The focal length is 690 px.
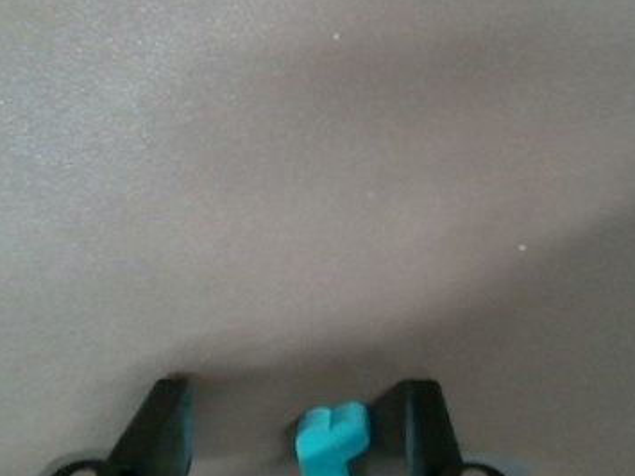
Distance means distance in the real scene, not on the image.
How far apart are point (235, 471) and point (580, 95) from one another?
0.114 m

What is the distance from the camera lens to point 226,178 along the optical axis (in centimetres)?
15.0

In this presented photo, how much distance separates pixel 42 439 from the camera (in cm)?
16.8

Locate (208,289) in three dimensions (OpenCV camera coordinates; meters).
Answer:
(-0.024, 0.011, 0.156)

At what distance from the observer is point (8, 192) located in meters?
0.155

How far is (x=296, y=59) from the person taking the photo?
14.3 cm

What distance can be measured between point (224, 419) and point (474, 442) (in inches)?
2.24

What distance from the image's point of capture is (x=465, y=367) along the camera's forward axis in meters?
0.155

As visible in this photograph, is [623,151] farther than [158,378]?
No

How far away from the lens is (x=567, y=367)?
15.3 cm

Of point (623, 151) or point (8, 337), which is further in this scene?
point (8, 337)

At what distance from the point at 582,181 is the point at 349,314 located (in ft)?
0.188

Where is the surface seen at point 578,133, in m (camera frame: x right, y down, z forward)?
(0.055, -0.022, 0.141)

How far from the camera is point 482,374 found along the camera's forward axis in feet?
0.509

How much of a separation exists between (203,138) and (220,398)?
0.059 metres

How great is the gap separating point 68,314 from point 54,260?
0.042 feet

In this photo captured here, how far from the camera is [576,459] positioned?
158mm

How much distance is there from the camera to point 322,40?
0.141 meters

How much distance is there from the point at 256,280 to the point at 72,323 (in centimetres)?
4.4

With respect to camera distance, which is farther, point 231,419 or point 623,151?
point 231,419

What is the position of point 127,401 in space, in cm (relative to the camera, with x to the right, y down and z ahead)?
(-4.3, 3.7, 16.4)
